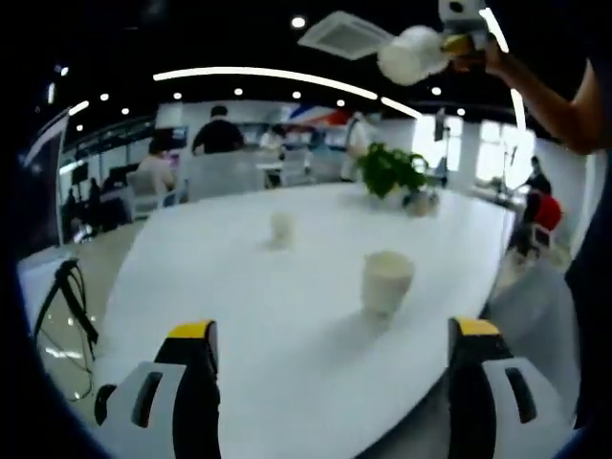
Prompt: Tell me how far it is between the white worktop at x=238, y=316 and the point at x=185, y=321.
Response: Around 9.8 centimetres

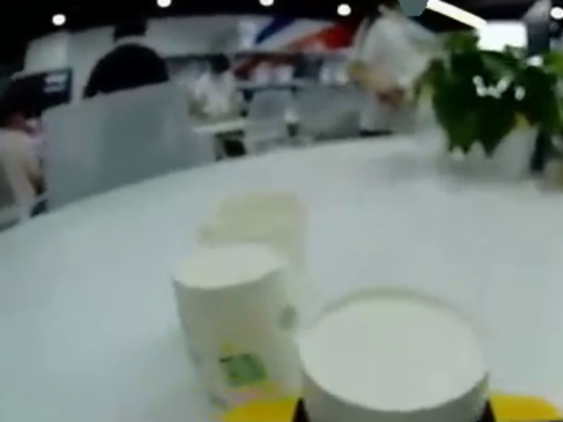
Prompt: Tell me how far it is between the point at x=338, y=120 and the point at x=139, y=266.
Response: Around 266.3 centimetres

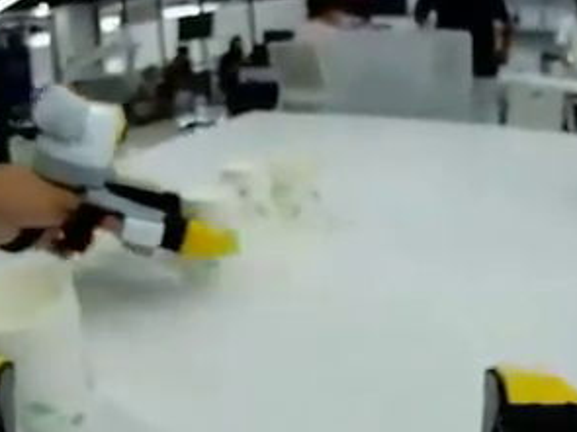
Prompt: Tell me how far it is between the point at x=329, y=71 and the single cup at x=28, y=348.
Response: Around 114.5 centimetres

